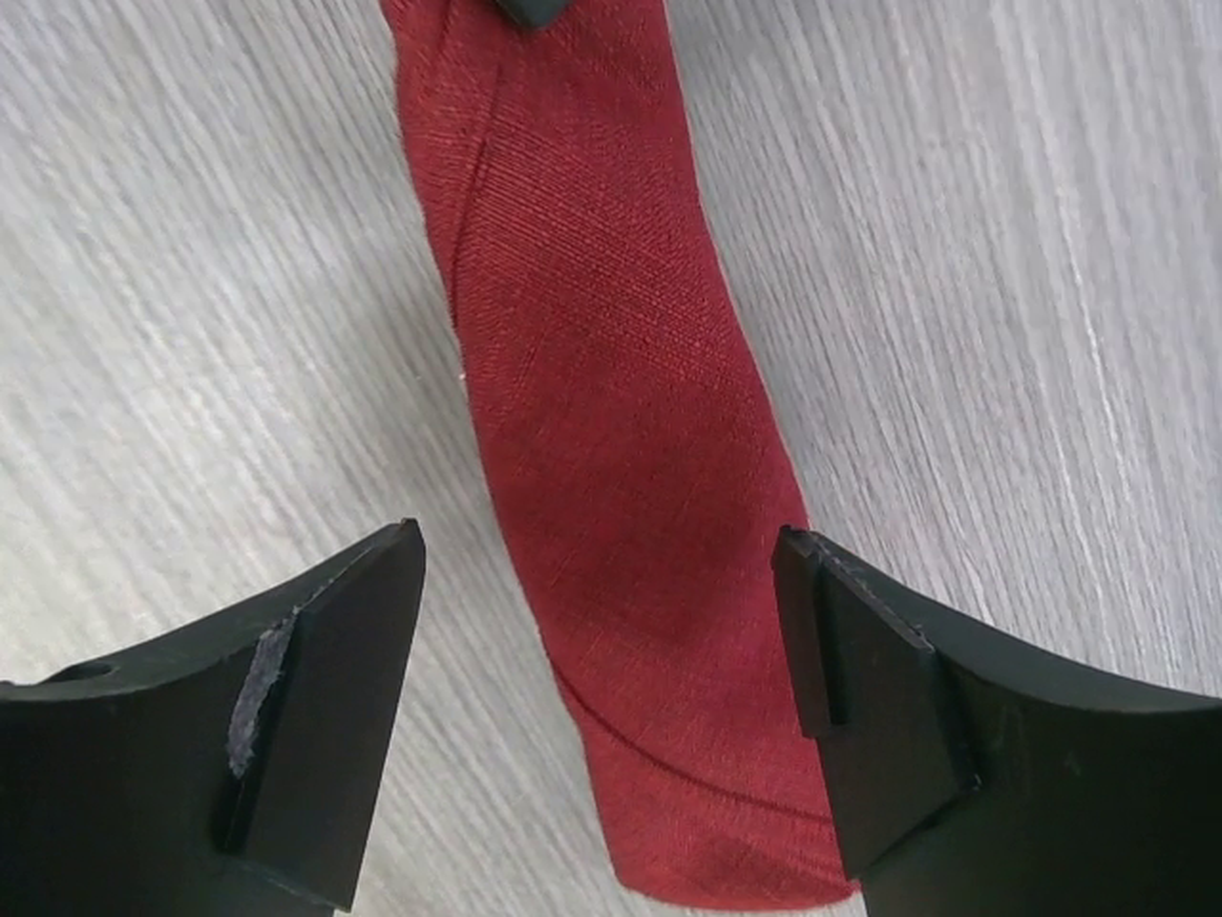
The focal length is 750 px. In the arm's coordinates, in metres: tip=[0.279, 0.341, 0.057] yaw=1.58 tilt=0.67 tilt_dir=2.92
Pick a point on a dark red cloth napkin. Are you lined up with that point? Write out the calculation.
Dark red cloth napkin: at (638, 469)
Going straight down, the gripper lands at: (588, 525)
Gap right in the image ≈ 0.011 m
Gap up in the image ≈ 0.013 m
Image right, in the arm's axes = (cos(yaw), sin(yaw)) = (cos(1.58), sin(1.58)) = (-0.009, 1.000)
Image up, in the arm's axes = (-sin(yaw), cos(yaw)) = (-1.000, -0.009)
Move = gap right · image right + gap up · image up = 0.011 · (-0.009, 1.000) + 0.013 · (-1.000, -0.009) = (-0.013, 0.011) m
New position = tip + move = (0.279, 0.341) + (-0.013, 0.011) = (0.266, 0.352) m
Length of the move = √((-0.013)² + 0.011²) = 0.017 m
Lined up (within 0.02 m)? 0.017 < 0.02, so yes
